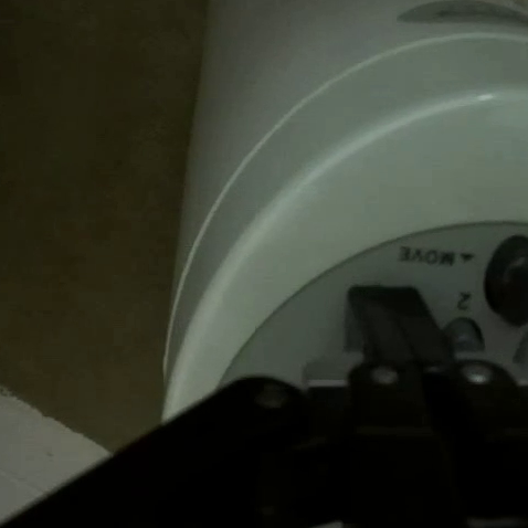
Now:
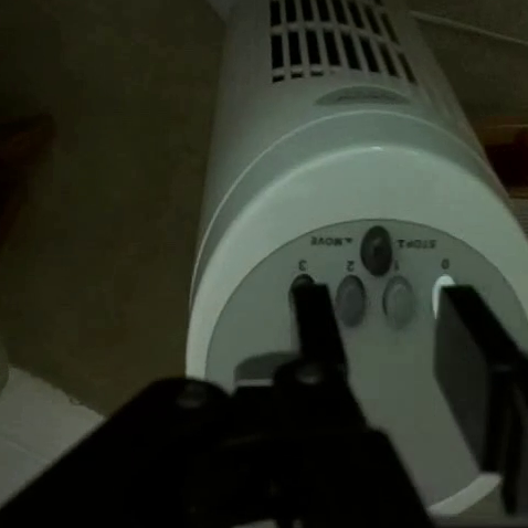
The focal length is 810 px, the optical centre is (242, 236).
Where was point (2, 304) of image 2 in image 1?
out of view
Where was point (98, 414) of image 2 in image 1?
[32, 406]
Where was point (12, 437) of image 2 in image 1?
out of view
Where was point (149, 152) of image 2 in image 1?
[107, 109]
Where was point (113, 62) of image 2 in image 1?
out of view
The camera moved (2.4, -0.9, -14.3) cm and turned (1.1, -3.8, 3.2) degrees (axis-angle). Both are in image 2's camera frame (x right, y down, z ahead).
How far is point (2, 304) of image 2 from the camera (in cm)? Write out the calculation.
Match in image 1: out of view, so can't triangulate
Estimated depth ≈ 121.1 cm
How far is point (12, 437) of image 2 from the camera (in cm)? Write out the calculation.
Match in image 1: out of view, so can't triangulate
Estimated depth ≈ 134.5 cm
